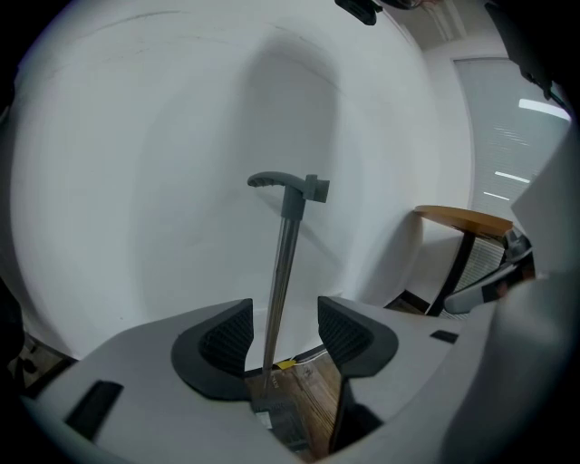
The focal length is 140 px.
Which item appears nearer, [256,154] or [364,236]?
[256,154]

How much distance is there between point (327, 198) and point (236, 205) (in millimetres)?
182

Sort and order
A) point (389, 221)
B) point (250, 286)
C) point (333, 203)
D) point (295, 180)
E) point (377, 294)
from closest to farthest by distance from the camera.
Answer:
point (295, 180) < point (250, 286) < point (333, 203) < point (389, 221) < point (377, 294)

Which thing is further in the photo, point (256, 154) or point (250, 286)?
point (250, 286)

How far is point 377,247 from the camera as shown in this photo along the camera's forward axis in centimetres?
45.2

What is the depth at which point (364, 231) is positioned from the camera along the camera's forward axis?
37.9 centimetres

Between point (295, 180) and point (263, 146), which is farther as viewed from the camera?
point (263, 146)

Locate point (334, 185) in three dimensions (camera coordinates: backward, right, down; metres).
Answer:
(-0.279, 0.098, -0.103)

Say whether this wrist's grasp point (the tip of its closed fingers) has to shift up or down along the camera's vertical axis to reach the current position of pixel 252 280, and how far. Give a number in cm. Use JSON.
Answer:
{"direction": "down", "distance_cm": 3.8}

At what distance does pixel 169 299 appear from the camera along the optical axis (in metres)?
0.18

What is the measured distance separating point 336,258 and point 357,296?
0.28 meters

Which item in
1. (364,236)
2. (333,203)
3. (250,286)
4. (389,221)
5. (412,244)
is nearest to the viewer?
(250,286)

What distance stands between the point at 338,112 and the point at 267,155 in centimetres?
19.9

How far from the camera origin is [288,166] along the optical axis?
221 mm

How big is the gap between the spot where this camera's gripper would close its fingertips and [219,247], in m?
0.16

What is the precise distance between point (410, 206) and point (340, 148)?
529 mm

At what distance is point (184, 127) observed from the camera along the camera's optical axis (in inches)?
5.26

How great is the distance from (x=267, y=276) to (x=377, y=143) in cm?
45.3

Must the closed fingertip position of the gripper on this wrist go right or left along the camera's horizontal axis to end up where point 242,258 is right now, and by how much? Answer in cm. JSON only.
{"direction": "left", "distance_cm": 8.9}

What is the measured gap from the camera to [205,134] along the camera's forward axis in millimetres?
151

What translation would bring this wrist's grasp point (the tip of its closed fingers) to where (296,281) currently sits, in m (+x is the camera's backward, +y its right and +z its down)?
(-0.192, 0.009, 0.058)

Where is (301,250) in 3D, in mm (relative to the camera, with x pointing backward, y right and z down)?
(-284, 25, 38)

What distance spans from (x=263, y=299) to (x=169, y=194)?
25.6 centimetres

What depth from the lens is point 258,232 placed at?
0.23 meters

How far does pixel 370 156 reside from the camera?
30.8 centimetres

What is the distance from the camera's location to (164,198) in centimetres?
14.9

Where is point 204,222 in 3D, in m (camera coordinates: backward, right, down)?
(-0.185, -0.127, -0.015)
